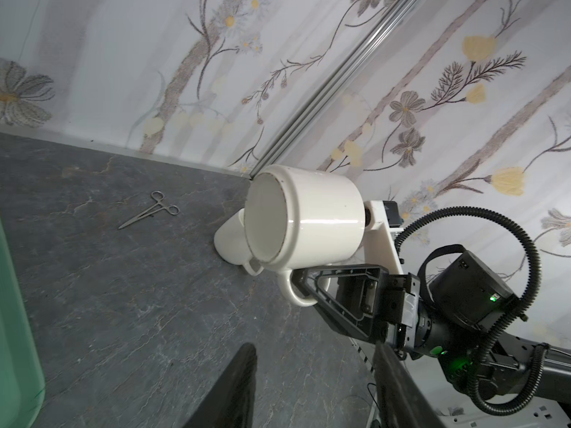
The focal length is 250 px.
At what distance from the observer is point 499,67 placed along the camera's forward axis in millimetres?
566

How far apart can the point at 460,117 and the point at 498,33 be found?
212 mm

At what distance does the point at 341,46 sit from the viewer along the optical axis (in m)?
0.71

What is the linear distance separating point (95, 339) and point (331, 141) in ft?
2.34

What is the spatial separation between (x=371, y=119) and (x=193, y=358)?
71.6 centimetres

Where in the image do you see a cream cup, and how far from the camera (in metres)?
[226, 243], 0.530 metres

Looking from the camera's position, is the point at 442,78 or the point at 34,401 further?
the point at 442,78

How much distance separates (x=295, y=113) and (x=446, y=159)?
1.621 ft

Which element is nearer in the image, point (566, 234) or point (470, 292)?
point (470, 292)

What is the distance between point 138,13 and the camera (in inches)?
16.83

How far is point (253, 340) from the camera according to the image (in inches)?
18.35

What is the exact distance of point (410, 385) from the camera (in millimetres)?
66

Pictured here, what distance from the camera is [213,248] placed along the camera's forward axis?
544 millimetres

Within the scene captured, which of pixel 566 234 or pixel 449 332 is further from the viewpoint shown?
pixel 566 234

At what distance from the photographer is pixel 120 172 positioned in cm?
50.8

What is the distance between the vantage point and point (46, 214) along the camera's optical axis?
1.241 ft

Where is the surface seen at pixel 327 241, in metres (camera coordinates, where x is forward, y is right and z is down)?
(0.191, 0.035, 0.021)

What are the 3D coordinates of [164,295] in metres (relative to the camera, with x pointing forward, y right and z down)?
(0.410, -0.182, 0.119)
